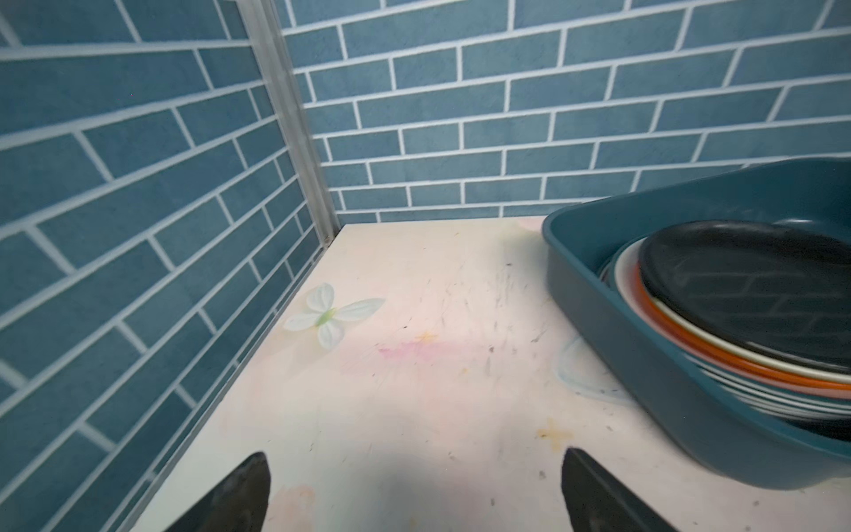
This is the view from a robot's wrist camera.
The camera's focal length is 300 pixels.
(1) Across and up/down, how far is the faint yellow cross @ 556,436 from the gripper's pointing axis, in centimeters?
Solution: Right 10.6 cm; down 9.7 cm
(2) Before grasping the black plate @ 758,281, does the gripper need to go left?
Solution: No
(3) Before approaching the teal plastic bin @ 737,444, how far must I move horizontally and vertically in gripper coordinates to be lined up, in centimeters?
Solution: Right 16.8 cm; down 4.6 cm
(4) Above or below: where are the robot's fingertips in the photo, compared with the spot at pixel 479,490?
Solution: Above
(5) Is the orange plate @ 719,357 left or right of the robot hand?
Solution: Right
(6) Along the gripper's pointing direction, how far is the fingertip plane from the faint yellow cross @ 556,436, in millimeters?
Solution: About 86 mm
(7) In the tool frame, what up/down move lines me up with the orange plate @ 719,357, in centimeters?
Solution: Down 3.2 cm
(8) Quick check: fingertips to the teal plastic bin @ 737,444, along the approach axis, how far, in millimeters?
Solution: About 40 mm
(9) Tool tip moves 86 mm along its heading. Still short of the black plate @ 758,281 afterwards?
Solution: Yes
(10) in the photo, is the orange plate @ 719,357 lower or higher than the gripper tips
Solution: Higher
